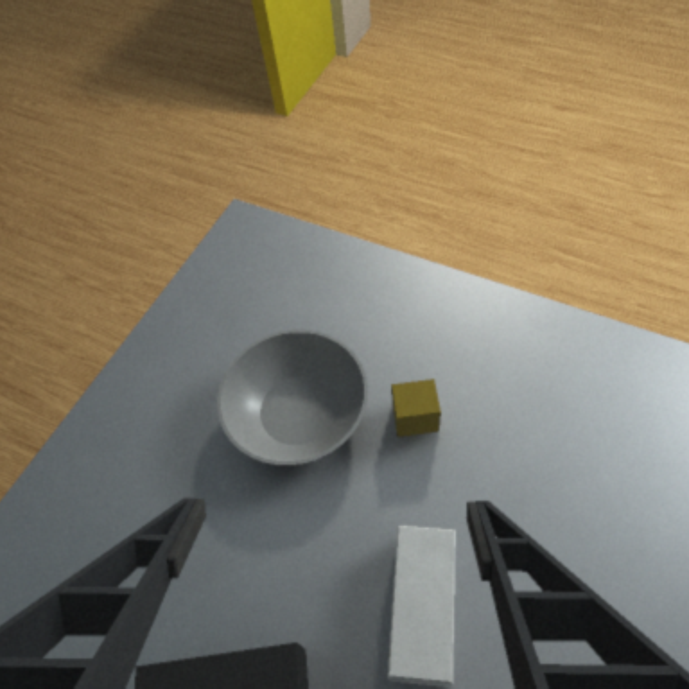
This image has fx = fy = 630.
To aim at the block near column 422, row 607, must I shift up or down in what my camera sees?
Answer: down
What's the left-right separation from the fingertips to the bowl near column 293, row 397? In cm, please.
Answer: 6 to the left
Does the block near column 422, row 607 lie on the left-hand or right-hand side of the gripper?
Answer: right
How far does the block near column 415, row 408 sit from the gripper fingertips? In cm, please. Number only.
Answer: 33
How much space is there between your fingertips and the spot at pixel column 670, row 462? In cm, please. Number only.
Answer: 42
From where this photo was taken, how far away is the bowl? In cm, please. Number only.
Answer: 54
